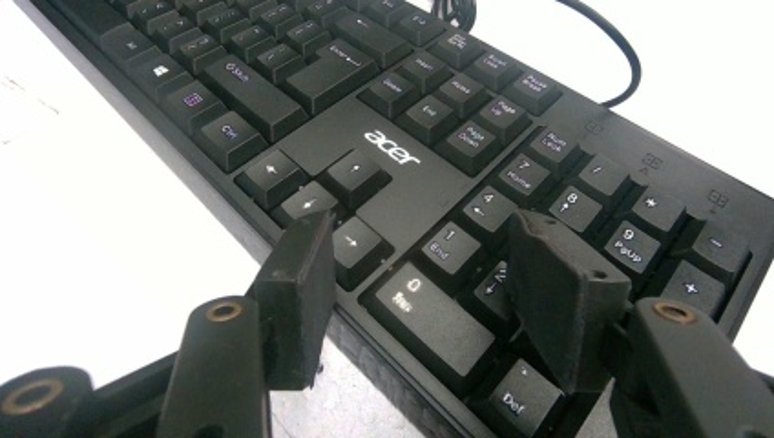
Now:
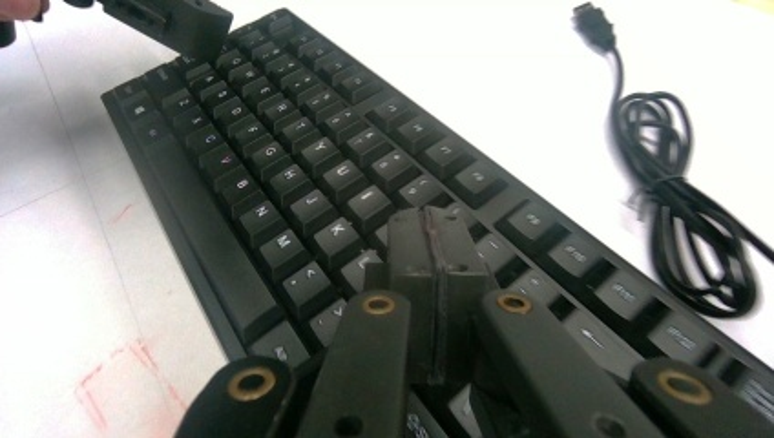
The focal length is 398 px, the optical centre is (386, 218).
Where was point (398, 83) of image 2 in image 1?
out of view
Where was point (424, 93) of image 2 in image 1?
out of view
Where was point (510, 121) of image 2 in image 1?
out of view
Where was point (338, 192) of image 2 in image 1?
out of view
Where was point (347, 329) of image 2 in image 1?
on the gripper
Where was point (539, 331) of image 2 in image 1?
on the gripper
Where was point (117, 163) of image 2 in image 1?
out of view
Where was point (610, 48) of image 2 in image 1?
out of view
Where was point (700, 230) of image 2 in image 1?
out of view
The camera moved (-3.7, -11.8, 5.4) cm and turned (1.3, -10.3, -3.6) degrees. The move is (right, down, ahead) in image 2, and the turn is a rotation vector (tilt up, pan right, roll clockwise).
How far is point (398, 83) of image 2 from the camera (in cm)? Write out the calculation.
Same point in image 1: out of view, so can't triangulate
Estimated depth ≈ 23.5 cm
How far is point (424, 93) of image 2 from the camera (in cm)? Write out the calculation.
Same point in image 1: out of view, so can't triangulate
Estimated depth ≈ 22.8 cm
